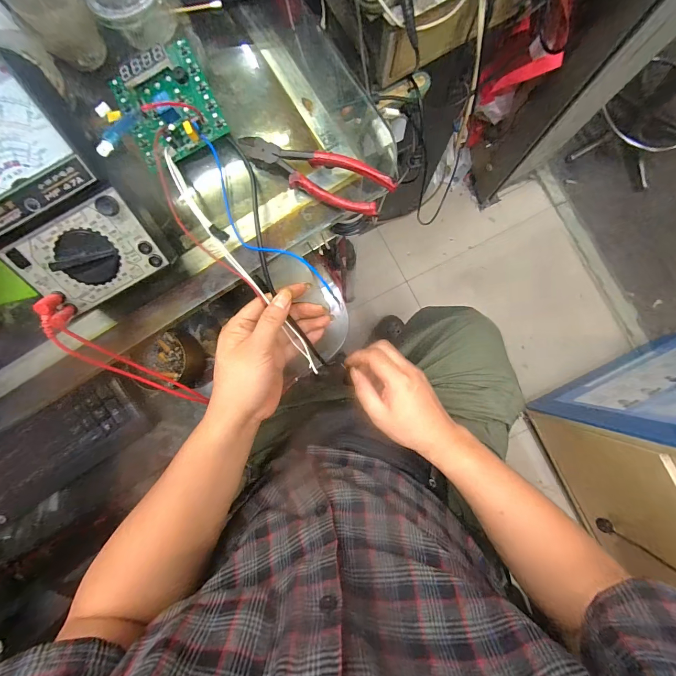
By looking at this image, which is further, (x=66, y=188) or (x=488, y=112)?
(x=488, y=112)

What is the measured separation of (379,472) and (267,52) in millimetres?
486

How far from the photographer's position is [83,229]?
0.271m

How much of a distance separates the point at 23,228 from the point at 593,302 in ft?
4.716

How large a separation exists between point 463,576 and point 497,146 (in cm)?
108.6

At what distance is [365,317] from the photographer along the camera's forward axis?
1117mm

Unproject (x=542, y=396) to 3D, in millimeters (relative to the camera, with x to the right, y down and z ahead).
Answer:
(635, 183, 1032)

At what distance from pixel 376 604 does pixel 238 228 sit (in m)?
0.361

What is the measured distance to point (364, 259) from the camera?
1.130 meters

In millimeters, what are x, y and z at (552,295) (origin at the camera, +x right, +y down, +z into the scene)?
(765, -151, 1189)

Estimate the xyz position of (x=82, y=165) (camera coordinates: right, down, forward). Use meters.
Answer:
(-0.190, -0.128, 0.247)

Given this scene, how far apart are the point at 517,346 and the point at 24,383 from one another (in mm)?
1259

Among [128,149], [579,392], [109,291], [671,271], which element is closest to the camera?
[109,291]

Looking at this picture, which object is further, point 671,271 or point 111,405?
point 671,271

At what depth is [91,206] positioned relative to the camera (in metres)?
0.265

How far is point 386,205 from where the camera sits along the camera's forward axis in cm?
111.5

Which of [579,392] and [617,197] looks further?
[617,197]

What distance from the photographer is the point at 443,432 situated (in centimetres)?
37.5

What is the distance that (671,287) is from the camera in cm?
128.3

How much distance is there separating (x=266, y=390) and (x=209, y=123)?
0.886 ft

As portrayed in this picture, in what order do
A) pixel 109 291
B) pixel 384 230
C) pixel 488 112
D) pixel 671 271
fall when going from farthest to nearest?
pixel 671 271 → pixel 384 230 → pixel 488 112 → pixel 109 291

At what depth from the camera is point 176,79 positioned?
0.336 m

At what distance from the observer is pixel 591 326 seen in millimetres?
1128
